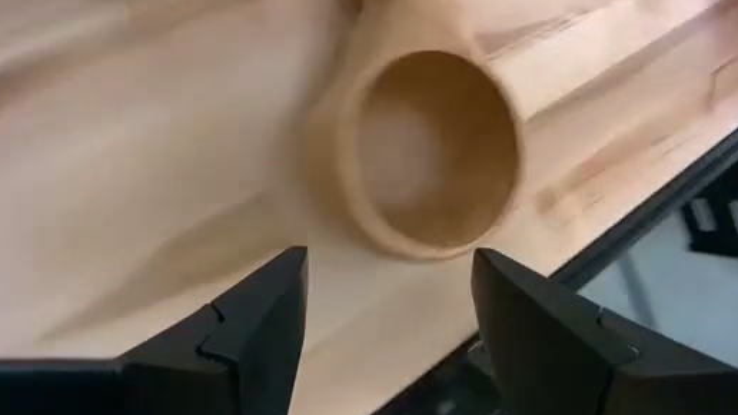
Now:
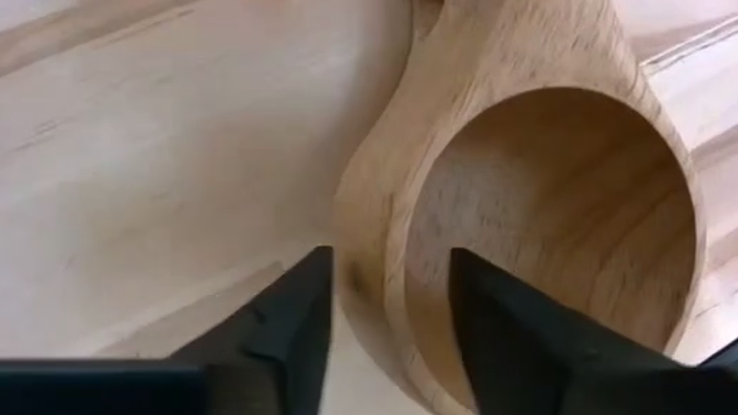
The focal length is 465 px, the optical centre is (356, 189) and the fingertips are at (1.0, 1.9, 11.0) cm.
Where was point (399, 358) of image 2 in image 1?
[361, 229]
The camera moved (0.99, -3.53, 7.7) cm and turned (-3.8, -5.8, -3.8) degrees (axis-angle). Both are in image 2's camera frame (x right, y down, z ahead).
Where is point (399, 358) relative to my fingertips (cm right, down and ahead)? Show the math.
In image 1: (361, 229)
Lens distortion: small
With the camera's turn undone = (361, 229) rotated by (3.8, 5.8, 3.8) degrees = (407, 200)
Disparity in y = 200 − 358 = -158 px
Pixels from centre = 200 − 189 = 11 px
Depth = (focal length × move down − pixels from centre × move ahead) ÷ disparity = (465 × (-3.53) − 11 × 7.7) ÷ (-158) = (-1641.45 − 84.7) ÷ (-158) = -1726.15 ÷ (-158) = 10.9 cm
Right of the camera = (x − centre x) × depth ÷ focal length = (399 − 356) × 10.9 ÷ 465 = 1.0 cm
Down from the camera = (y − centre y) × depth ÷ focal length = (358 − 189) × 10.9 ÷ 465 = 4.0 cm
Offset = (right, down, depth) − fingertips = (1.0, 4.0, 10.9) − (1.0, 1.9, 11.0) = (0.0, 2.1, -0.1) cm
Would closing now pinch that exact spot? no
